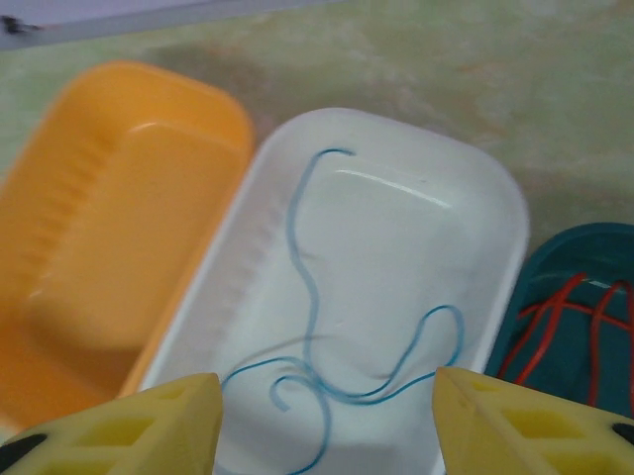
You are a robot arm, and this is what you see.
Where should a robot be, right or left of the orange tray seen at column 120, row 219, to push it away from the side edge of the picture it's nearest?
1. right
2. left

2. left

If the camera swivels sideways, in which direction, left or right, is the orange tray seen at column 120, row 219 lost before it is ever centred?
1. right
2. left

1. right

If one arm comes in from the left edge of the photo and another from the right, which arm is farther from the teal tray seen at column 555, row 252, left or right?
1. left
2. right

1. left

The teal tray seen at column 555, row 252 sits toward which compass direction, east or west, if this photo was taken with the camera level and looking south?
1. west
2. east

1. west

